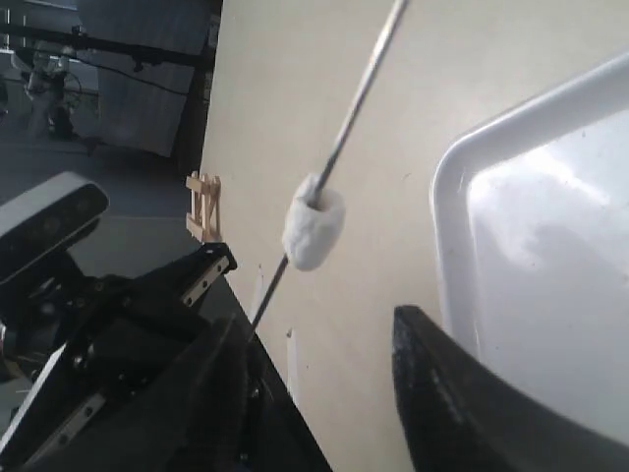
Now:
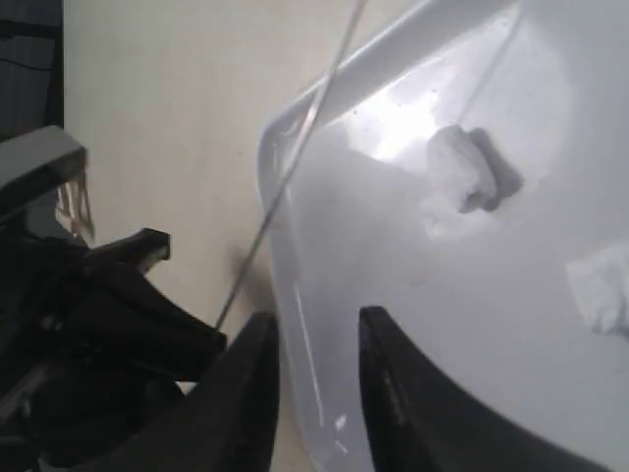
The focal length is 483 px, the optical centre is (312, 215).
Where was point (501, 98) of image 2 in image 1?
out of view
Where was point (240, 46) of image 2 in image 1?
[424, 63]
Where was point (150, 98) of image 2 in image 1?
[304, 117]
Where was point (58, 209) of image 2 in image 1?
[189, 219]
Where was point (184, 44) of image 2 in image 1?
[352, 63]
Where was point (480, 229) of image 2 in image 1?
out of view
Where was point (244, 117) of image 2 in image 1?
[419, 136]
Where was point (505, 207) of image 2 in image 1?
out of view
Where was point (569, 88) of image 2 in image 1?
out of view
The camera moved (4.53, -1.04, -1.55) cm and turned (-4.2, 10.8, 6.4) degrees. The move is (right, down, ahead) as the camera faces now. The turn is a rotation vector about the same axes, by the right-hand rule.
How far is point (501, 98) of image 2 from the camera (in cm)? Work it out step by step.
In image 1: out of view, so can't triangulate
Depth ~ 16.2 cm
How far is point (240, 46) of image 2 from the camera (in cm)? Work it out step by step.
In image 1: (424, 63)
Lens distortion: small
Without the rotation = (424, 63) rotated by (4.2, -10.8, -6.4) degrees = (313, 20)
Disparity in x = 313 - 240 = 73 px
Pixels from centre = 313 - 312 = 1 px
Depth = (focal length * move right - pixels from centre * move ahead) / disparity = (483 * 4.53 - 1 * (-1.55)) / 73 = (2187.99 - (-1.55)) / 73 = 2189.54 / 73 = 30.0 cm
